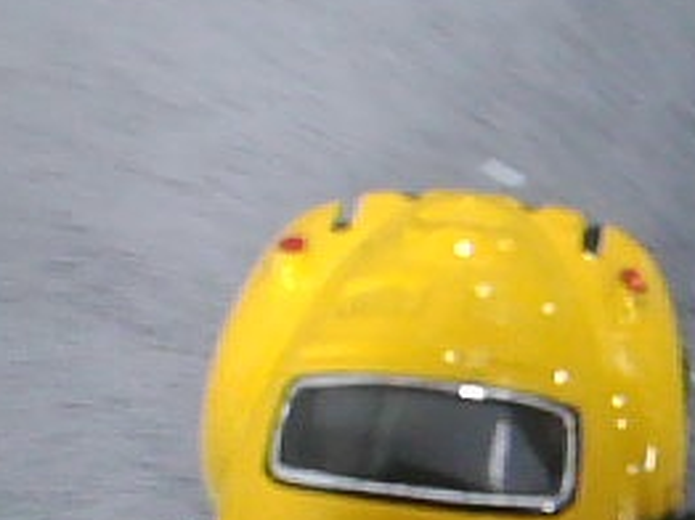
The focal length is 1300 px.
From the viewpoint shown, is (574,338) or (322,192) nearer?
(574,338)

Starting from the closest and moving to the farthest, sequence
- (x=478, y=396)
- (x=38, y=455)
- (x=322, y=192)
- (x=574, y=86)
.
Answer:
(x=478, y=396) < (x=574, y=86) < (x=322, y=192) < (x=38, y=455)

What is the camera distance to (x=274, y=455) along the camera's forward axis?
113 mm

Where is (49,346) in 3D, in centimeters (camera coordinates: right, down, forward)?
(-7.4, 2.1, 32.5)

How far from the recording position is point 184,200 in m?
0.316

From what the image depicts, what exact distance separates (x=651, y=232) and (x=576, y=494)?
166 millimetres

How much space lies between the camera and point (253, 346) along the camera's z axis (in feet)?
0.406

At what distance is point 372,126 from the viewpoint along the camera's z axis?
11.71 inches

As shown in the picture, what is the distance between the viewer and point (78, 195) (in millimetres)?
328

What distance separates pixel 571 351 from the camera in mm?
114

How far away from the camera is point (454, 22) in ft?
0.959

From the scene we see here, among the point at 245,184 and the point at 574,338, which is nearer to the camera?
the point at 574,338

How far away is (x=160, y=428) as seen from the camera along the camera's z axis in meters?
0.309

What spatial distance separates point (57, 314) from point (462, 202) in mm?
216

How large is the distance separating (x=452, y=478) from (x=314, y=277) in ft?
0.084

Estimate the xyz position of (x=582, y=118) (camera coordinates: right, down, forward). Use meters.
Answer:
(0.050, -0.030, 0.277)

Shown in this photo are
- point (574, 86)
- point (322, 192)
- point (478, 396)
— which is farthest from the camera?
point (322, 192)

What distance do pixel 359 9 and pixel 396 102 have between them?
2.4 centimetres

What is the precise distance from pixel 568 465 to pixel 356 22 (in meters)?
0.207

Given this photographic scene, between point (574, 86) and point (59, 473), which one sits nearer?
point (574, 86)

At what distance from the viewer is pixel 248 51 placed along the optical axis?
314 mm

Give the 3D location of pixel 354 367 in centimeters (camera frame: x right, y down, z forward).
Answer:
(0.1, 0.9, 11.3)

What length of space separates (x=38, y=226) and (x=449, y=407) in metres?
0.239
